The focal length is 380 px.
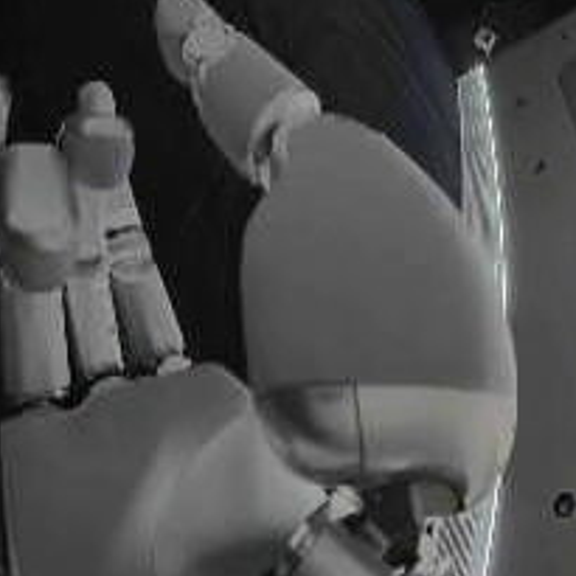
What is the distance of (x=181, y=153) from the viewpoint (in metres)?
0.786

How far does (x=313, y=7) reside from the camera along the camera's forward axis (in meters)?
1.283

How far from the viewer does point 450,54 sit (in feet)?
9.088

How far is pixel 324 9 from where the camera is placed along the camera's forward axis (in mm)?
1349

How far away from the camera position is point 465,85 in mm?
2821

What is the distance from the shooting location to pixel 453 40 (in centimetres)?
268.1

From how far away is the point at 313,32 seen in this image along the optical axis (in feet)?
4.134

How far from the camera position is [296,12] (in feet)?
3.900

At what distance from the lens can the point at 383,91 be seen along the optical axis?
1678 millimetres
